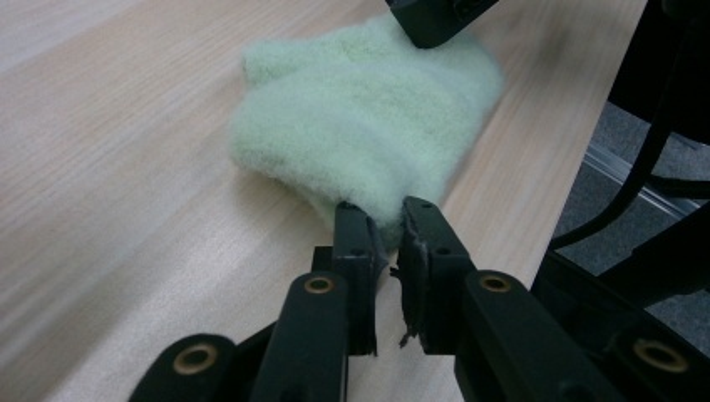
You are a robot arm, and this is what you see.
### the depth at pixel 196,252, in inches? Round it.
~4 in

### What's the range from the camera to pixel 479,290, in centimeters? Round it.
~6 cm

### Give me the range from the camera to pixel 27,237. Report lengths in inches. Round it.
~4 in

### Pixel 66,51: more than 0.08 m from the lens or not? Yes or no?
yes

